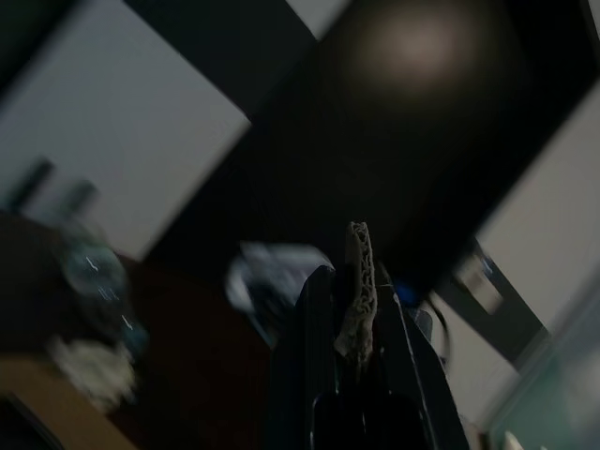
Operator: Is pixel (142,13) nearer to the point the photo was taken from than pixel (369,70)?
(A) No
(B) Yes
Robot: B
Operator: Which sits further from the lens, pixel (413,379) or pixel (209,178)?
(A) pixel (413,379)
(B) pixel (209,178)
Robot: B
Operator: What depth does the camera see pixel (126,321) at?
(A) 0.460 meters
(B) 0.230 meters
(C) 0.163 meters
(D) 0.325 meters
Robot: A
Operator: Pixel (369,70) to pixel (311,341), how far?
(A) 0.935 meters
(B) 0.436 meters
Robot: A
Operator: pixel (389,300) further than 0.2 meters from cam
(A) No
(B) Yes
Robot: A
Operator: Depth reading at pixel (311,341)?
(A) 0.034 meters
(B) 0.070 meters
Robot: B
